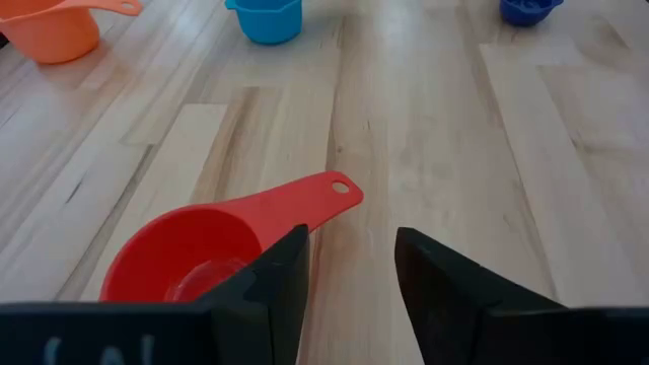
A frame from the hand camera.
Exercise: find the lateral displacement from the fingertips to the blue cup at (x=269, y=16). In millimetres, please. Roughly is fine. Leave out the unit. Count left as positive.
67
Exercise: find the lateral displacement from the fingertips to the red measuring cup at (x=204, y=239). In millimetres, please. Roughly is fine. Leave out the unit. Count left as positive.
80
Exercise: find the lateral displacement from the fingertips to the red handle at (x=314, y=198). In millimetres, please. Roughly is fine. Leave out the unit. Positive means left.
17
Exercise: find the lateral displacement from the fingertips to the orange cup at (x=51, y=28). In millimetres, please. Roughly is fine. Leave out the unit. Positive means left.
279
How far must the jaws travel forward to reach the level of the red handle at (x=314, y=198)? In millimetres, please. Roughly is fine. Leave out the unit.
78
